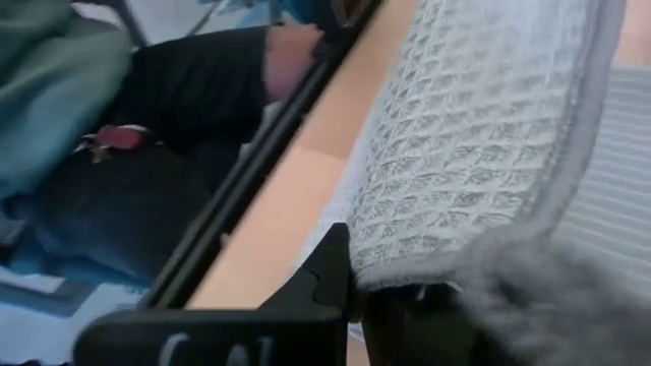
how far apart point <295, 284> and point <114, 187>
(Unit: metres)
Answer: 0.529
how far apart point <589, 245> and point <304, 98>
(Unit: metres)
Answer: 0.192
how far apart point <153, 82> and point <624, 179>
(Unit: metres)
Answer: 0.665
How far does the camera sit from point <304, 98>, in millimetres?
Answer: 246
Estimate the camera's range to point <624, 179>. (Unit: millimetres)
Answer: 166
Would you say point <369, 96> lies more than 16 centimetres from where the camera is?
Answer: yes
